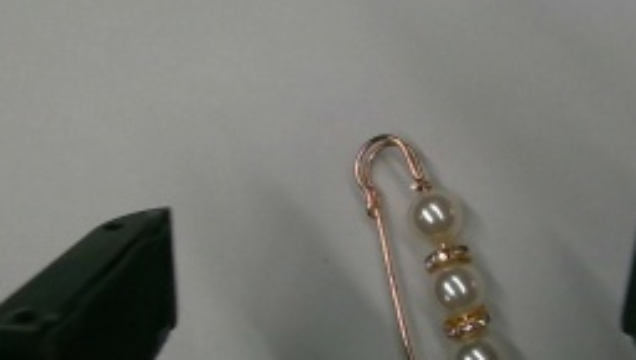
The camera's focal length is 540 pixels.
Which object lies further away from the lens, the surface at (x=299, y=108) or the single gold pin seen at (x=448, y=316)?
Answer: That would be the surface at (x=299, y=108).
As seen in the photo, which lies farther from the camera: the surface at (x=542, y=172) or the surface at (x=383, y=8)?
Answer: Farther: the surface at (x=383, y=8)
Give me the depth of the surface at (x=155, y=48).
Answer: Somewhere near 5.7 inches.
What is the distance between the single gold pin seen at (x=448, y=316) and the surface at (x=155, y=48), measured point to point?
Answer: About 4.0 inches, straight-line.
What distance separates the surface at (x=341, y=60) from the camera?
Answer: 5.2 inches, roughly.
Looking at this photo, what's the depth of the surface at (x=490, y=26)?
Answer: Roughly 5.0 inches from the viewpoint.
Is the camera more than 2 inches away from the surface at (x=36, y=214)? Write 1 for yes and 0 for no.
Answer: 1
